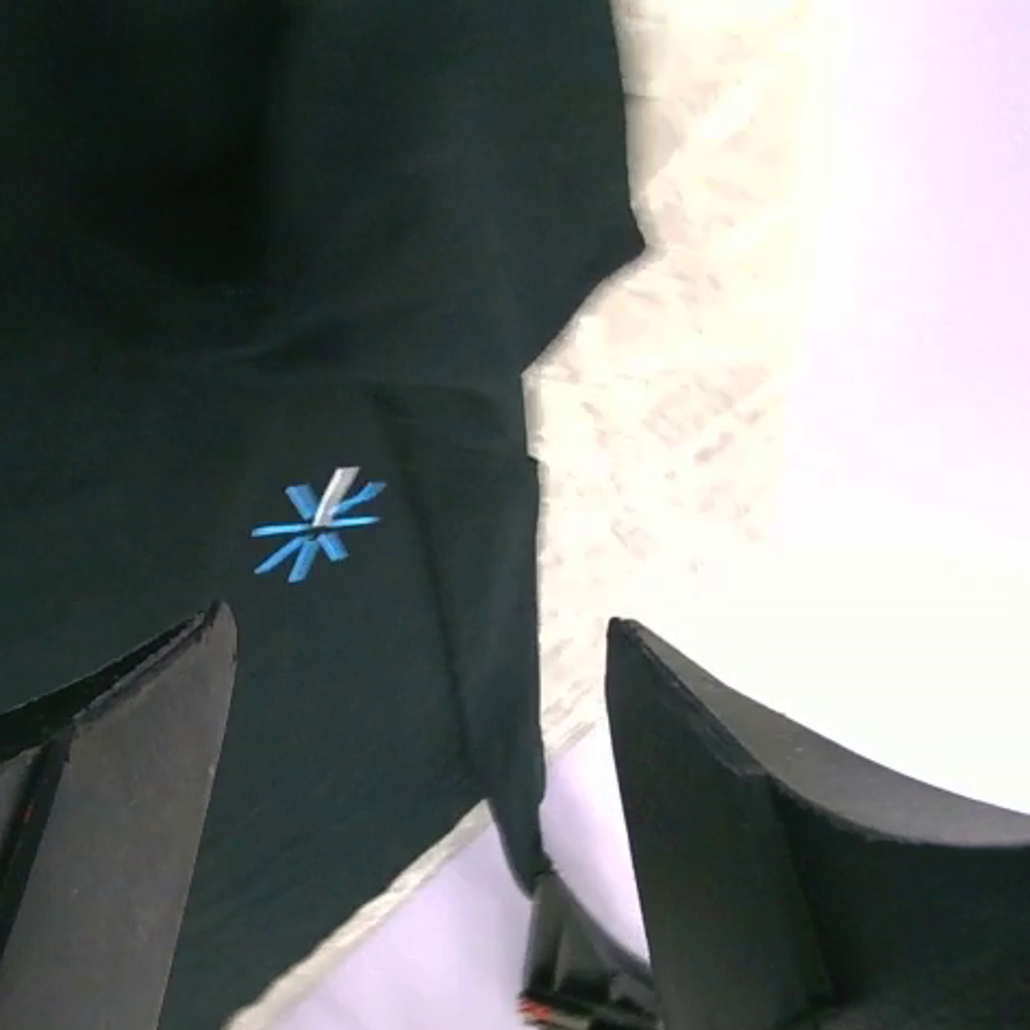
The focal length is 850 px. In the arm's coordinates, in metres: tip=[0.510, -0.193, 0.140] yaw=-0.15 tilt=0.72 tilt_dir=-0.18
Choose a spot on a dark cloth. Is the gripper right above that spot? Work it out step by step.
Dark cloth: at (118, 270)
Going straight down, the gripper lands at: (115, 315)
Error right in the picture: about 0.003 m
Error up in the picture: about 0.012 m
Picture right, in the arm's axes = (cos(yaw), sin(yaw)) = (cos(-0.15), sin(-0.15)) = (0.989, -0.149)
Picture up, in the arm's axes = (-sin(yaw), cos(yaw)) = (0.149, 0.989)
Move = error right * picture right + error up * picture up = 0.003 * (0.989, -0.149) + 0.012 * (0.149, 0.989) = (0.005, 0.011) m
Goal = tip + move = (0.510, -0.193) + (0.005, 0.011) = (0.515, -0.182) m
Distance to move = sqrt(0.005^2 + 0.011^2) = 0.012 m
Lined up (within 0.02 m)? 0.012 < 0.02, so yes
